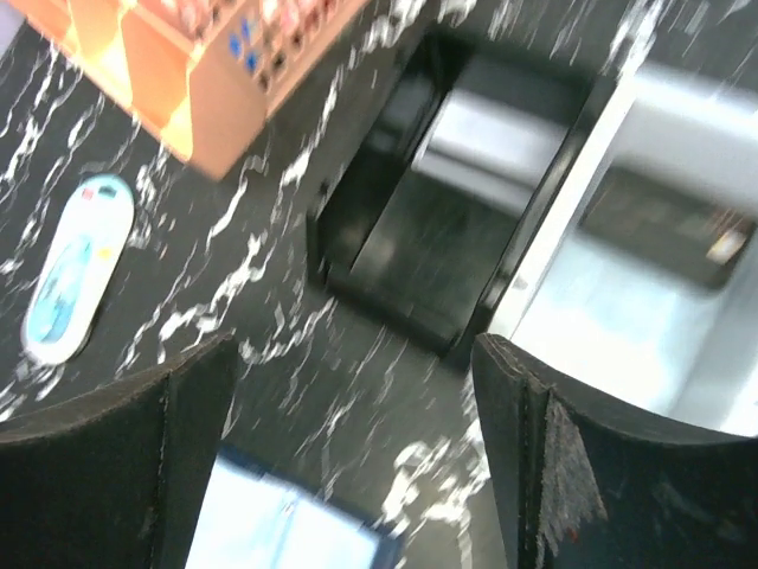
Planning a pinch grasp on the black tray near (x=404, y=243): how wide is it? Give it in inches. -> I'd say 4.4in.
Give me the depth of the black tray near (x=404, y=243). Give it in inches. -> It's roughly 12.9in from the lens.
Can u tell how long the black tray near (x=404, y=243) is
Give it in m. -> Looks like 0.171m.
